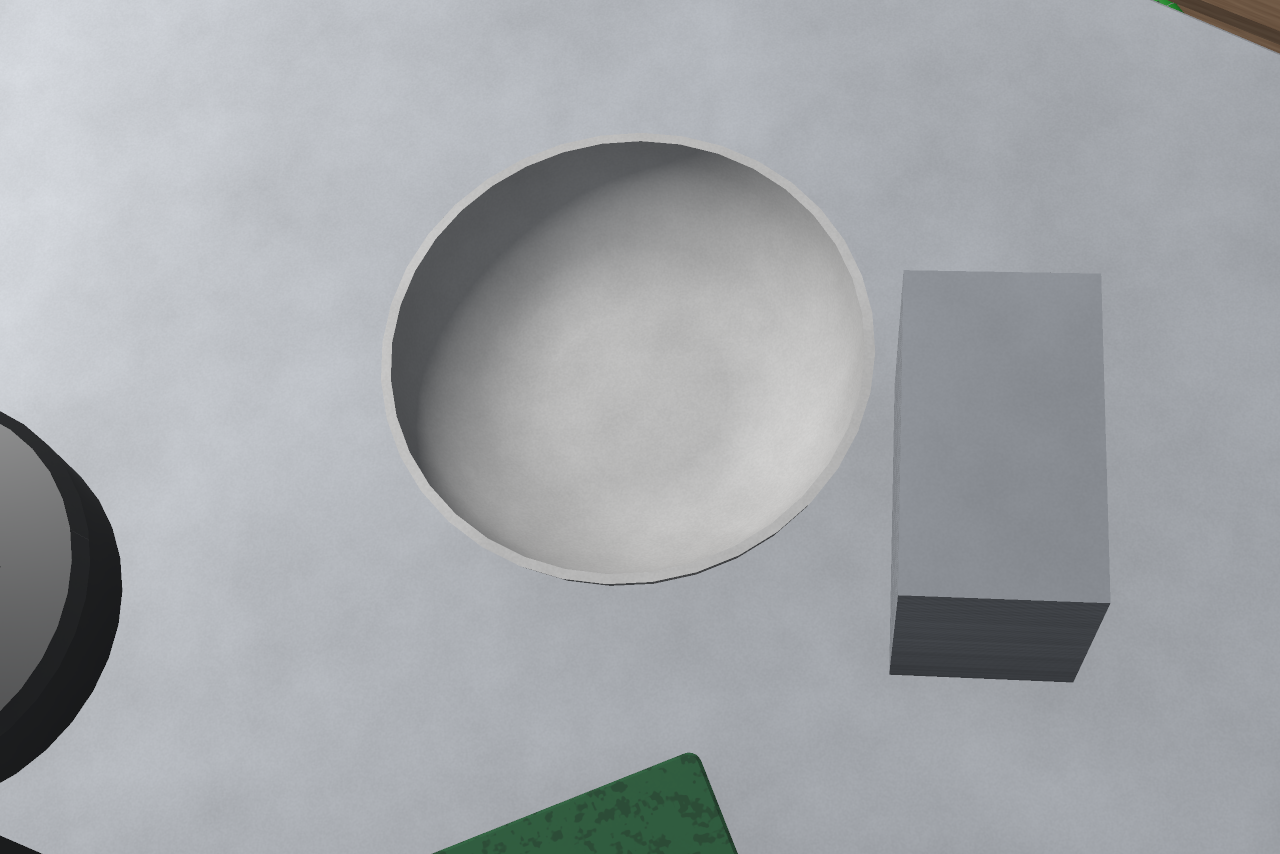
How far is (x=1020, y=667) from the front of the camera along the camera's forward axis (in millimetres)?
523

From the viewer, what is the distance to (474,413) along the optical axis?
1.883ft

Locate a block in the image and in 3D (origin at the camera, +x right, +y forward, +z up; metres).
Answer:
[998, 476], at (0.093, 0.478, -0.013)

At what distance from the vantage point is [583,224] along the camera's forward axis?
0.590 meters

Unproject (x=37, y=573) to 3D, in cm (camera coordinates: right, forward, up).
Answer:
(-17.7, 54.0, -4.3)

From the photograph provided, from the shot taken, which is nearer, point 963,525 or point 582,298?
point 963,525

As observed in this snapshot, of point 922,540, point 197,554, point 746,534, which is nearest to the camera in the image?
point 922,540

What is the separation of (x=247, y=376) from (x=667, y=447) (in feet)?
0.462

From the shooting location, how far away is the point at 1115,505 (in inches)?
21.78

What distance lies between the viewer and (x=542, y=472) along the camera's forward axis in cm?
57.1

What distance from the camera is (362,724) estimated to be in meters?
0.549

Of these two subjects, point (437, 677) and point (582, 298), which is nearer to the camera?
point (437, 677)

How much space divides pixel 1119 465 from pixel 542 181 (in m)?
0.199

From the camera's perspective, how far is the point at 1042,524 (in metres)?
0.472

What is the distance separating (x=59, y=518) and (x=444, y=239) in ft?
0.468

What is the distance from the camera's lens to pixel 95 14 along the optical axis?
2.166ft

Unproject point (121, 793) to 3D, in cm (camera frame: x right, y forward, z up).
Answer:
(-15.4, 54.8, -10.9)

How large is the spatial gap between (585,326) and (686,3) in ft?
0.423
